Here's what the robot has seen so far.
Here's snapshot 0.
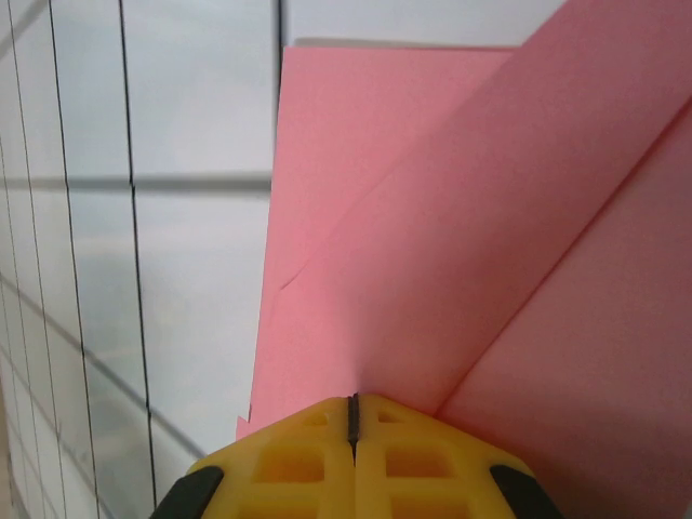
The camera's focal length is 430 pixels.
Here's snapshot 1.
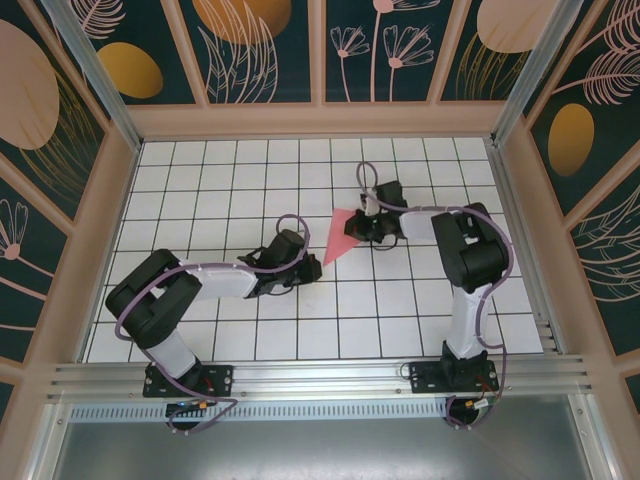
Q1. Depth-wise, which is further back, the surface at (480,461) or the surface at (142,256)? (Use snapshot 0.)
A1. The surface at (142,256)

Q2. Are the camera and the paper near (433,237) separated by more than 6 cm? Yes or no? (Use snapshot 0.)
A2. Yes

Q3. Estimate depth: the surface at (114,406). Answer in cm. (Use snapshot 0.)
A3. 22.9 cm

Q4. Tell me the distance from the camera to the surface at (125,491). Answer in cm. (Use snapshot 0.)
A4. 23.1 cm

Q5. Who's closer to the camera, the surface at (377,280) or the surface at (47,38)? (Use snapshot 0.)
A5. The surface at (377,280)

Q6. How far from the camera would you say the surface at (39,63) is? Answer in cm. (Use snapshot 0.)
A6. 25.4 cm

